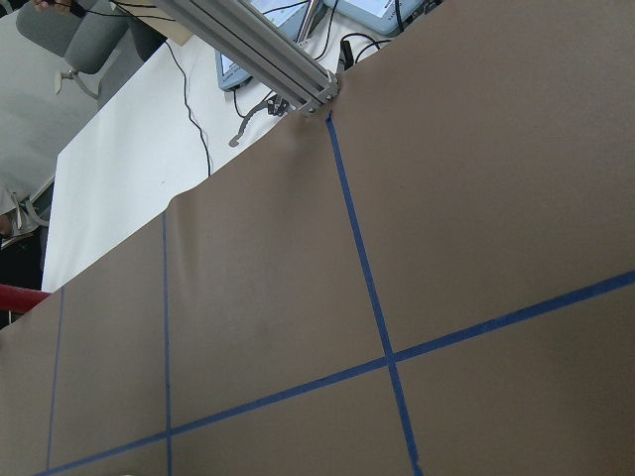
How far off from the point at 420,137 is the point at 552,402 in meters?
0.313

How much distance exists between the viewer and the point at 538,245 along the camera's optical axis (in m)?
0.429

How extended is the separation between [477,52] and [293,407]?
18.60 inches

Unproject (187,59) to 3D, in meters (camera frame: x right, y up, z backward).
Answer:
(-0.349, 0.468, -1.215)

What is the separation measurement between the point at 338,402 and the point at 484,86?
389 millimetres

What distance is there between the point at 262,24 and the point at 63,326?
32.68 inches

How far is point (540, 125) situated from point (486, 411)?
0.282 m

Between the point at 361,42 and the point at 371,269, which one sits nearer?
the point at 371,269

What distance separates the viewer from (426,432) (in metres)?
0.447

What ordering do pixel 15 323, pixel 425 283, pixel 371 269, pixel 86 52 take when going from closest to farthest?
pixel 425 283, pixel 371 269, pixel 15 323, pixel 86 52

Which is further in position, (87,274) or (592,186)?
(87,274)

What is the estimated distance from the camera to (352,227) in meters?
0.574

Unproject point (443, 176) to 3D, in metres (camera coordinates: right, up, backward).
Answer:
(0.139, 0.068, -0.513)

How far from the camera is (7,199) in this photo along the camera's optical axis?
224.5 cm

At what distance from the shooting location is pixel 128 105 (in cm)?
137.5

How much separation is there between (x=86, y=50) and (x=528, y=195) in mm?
2531

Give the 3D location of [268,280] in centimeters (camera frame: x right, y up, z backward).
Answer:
(-7.1, -6.1, -64.5)

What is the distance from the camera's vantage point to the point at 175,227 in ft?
2.725

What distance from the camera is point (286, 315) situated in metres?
0.605

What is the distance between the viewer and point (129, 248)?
3.022ft

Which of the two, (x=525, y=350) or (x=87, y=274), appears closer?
(x=525, y=350)

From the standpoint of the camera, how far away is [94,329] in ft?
3.033

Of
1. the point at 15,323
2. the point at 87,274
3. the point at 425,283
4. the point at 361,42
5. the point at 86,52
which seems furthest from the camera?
the point at 86,52
